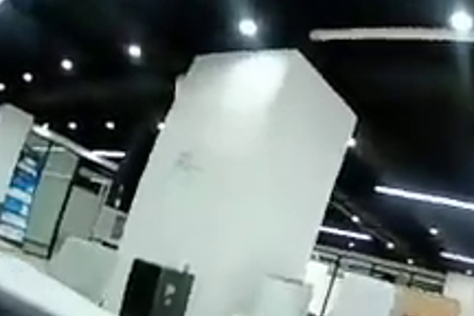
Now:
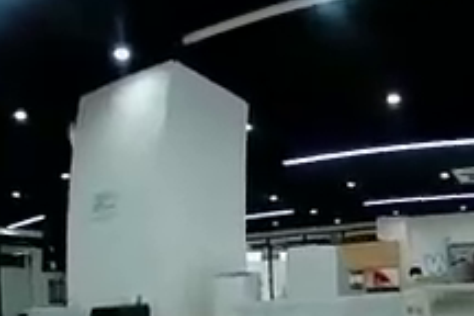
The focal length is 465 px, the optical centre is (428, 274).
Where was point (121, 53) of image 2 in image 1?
[247, 27]
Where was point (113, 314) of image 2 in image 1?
[154, 272]
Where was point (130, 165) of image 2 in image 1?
[222, 137]
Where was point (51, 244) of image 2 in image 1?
[123, 183]
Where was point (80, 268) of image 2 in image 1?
[140, 216]
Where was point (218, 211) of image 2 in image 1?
[294, 212]
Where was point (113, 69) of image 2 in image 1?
[235, 39]
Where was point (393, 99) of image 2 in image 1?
out of view
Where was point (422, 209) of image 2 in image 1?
out of view
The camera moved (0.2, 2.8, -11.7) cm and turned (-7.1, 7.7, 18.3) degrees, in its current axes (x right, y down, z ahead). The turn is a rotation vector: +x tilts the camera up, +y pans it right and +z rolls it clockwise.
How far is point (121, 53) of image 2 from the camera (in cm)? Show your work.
Match in image 1: (247, 27)
Lens distortion: too large to triangulate
Depth: about 223.6 cm
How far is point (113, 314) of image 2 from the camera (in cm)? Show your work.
Match in image 1: (154, 272)
Lens distortion: too large to triangulate
Depth: about 215.7 cm
